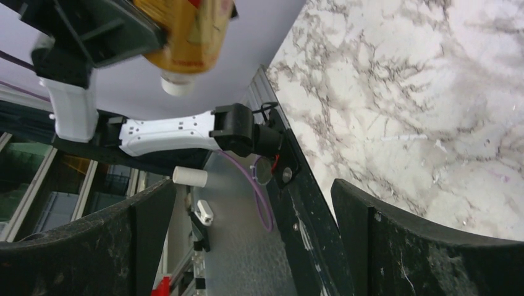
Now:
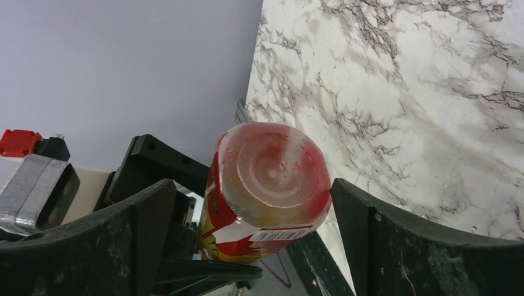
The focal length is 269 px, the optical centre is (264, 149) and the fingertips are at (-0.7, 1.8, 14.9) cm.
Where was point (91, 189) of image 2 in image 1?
out of view
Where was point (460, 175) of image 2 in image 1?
[484, 98]
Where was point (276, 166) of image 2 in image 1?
out of view
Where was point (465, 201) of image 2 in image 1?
[484, 119]
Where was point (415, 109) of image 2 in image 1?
[455, 49]
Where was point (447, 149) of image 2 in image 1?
[477, 78]
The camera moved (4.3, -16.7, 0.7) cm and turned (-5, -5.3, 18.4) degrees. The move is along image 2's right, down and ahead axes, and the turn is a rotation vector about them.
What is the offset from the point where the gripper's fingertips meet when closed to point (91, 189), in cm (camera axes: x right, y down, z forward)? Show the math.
Same point in image 1: out of view, so can't triangulate
Depth by eye ≈ 19.8 cm
Right of the camera ≈ -12.9 cm
Down from the camera ≈ 3.0 cm
Offset = (right, down, depth) - fingertips = (-12.9, 3.0, 19.8) - (-0.7, 1.8, 14.9) = (-12.2, 1.2, 4.9) cm
Between the fingers? no
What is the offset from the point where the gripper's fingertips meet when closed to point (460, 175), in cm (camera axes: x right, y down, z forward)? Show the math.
Same point in image 1: (484, 98)
Lens distortion: small
Corrected for the turn = (484, 98) rotated by (5, 5.3, -18.4) degrees = (502, -12)
Shift in y = -12 - 175 = -187 px
Pixels from centre = -12 - 149 = -161 px
Depth = (focal length × move down - pixels from centre × move ahead) / shift = (269 × (-16.7) - (-161) × 0.7) / (-187) = (-4492.3 - (-112.7)) / (-187) = -4379.6 / (-187) = 23.4 cm
Right of the camera ≈ 17.3 cm
Down from the camera ≈ 2.3 cm
Offset = (right, down, depth) - fingertips = (17.3, 2.3, 23.4) - (-0.7, 1.8, 14.9) = (18.0, 0.5, 8.5) cm
Between the fingers? no
